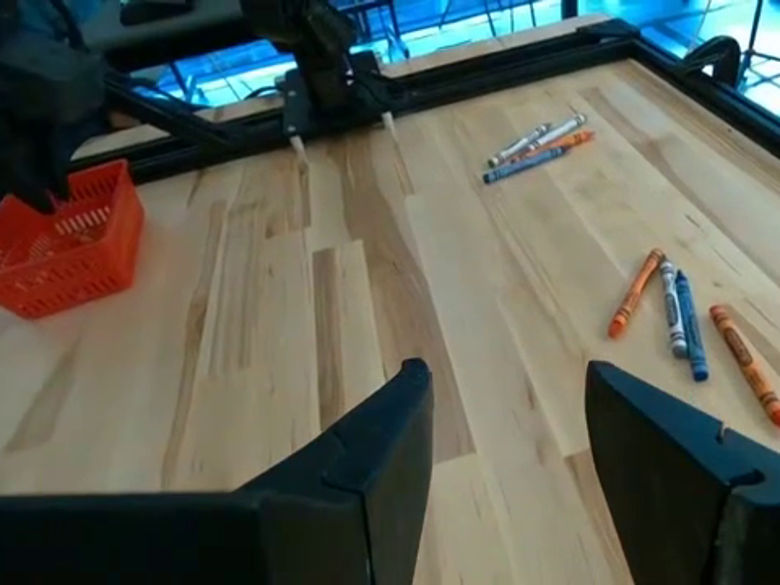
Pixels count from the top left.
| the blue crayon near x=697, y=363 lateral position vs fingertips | 12.3 cm right |
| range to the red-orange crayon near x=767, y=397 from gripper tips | 23.7 cm |
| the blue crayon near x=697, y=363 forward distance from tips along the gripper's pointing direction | 17.7 cm |
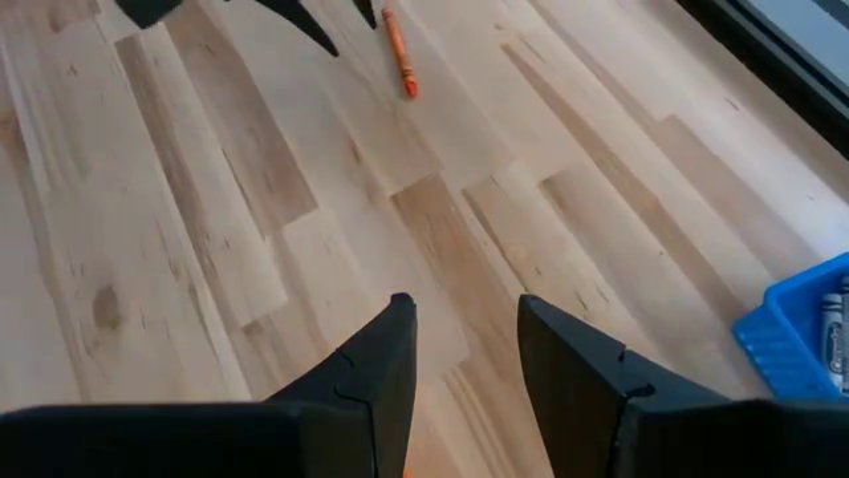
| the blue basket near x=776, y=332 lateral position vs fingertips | 15.8 cm right |
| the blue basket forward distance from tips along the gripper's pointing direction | 8.4 cm |
